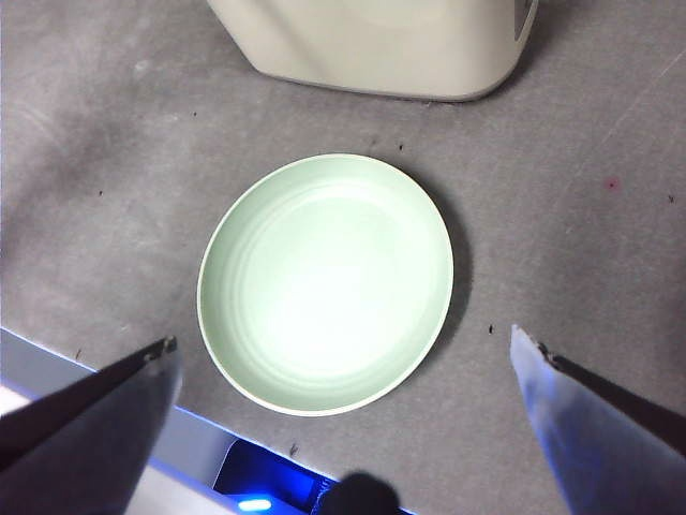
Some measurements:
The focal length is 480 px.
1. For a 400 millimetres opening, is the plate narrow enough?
Yes.
